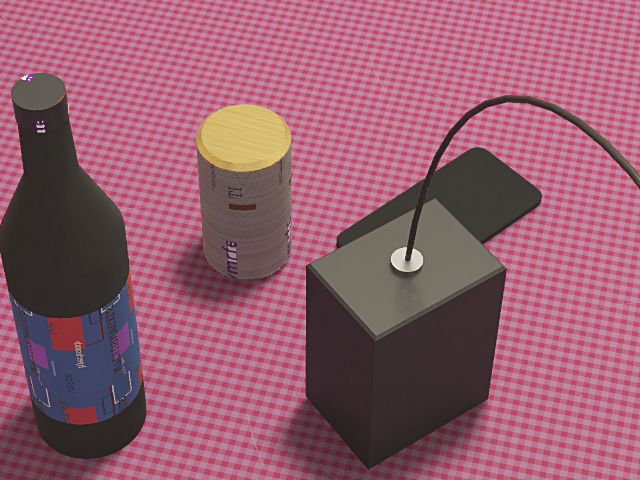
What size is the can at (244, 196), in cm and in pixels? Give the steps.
Actual size ≈ 13.2 cm
Endpoints: (242, 105), (246, 279)
Size in the image = √((246 − 242)² + (279 − 105)²) = 174 px
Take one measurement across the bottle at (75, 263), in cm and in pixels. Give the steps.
Actual size ≈ 7.3 cm
Endpoints: (5, 273), (128, 257)
Size in the image = √((128 − 5)² + (273 − 257)²) = 124 px
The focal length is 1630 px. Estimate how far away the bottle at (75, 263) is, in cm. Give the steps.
Depth = focal length × actual size ÷ size in the image = 1630 × 7.3 ÷ 124 = 96.0 cm
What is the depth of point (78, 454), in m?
1.09
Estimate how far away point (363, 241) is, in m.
1.03
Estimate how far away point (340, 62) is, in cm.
135.7
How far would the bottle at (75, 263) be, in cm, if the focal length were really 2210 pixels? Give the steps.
Depth = focal length × actual size ÷ size in the image = 2210 × 7.3 ÷ 124 = 130.1 cm
